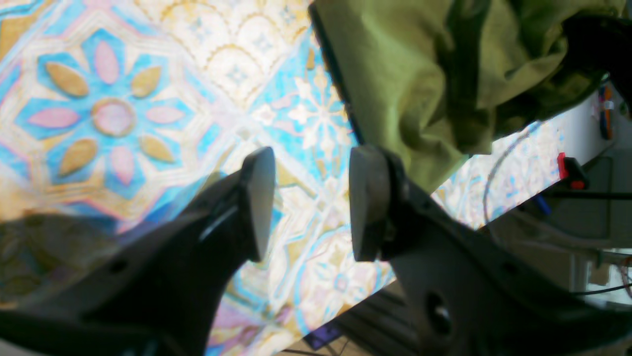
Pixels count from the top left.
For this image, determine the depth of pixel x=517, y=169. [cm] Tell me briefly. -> Around 44.7 cm.
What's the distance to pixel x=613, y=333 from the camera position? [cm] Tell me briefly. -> It's roughly 4.1 cm from the lens.
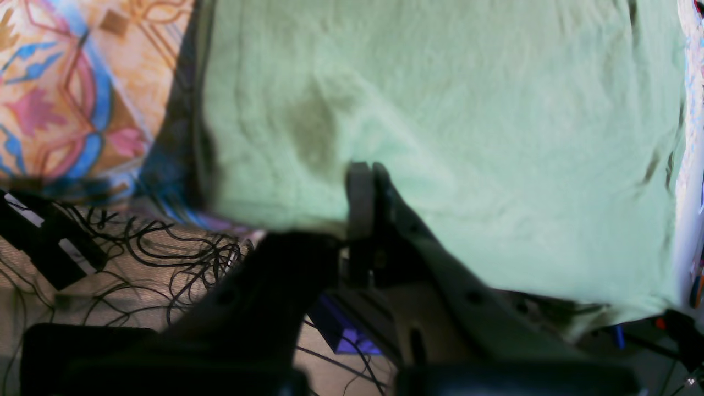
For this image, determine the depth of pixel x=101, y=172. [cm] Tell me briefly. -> Around 10.9 cm.
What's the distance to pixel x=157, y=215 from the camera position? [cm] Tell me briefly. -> It's roughly 12.4 cm from the lens.
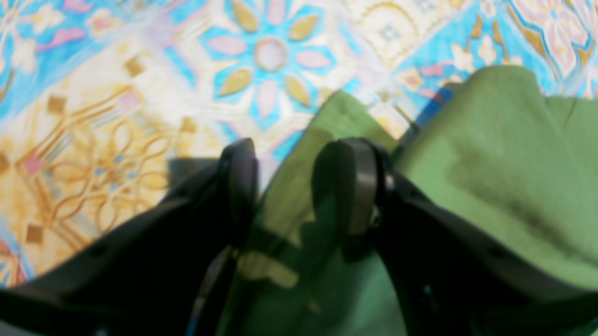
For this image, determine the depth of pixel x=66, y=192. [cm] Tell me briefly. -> Around 10.2 cm.
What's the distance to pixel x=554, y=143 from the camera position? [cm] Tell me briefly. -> It's roughly 13.9 cm from the lens.
